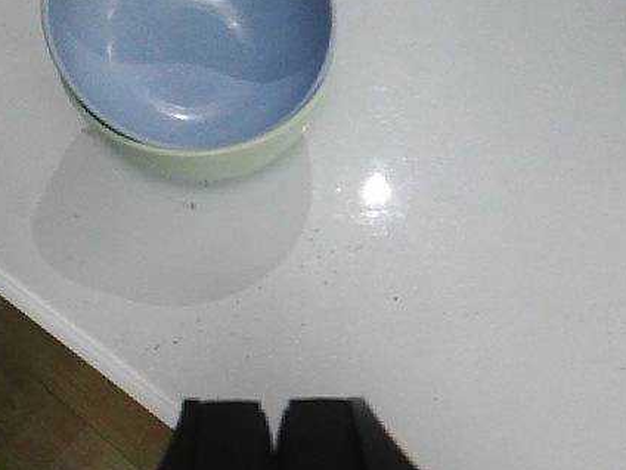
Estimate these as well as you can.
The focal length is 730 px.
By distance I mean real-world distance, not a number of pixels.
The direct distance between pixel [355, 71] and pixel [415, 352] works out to 17.1 cm.
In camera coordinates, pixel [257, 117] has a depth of 38.1 cm.
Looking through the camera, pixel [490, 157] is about 39.8 cm away.
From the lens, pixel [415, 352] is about 34.3 cm away.
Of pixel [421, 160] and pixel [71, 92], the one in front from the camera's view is pixel [71, 92].
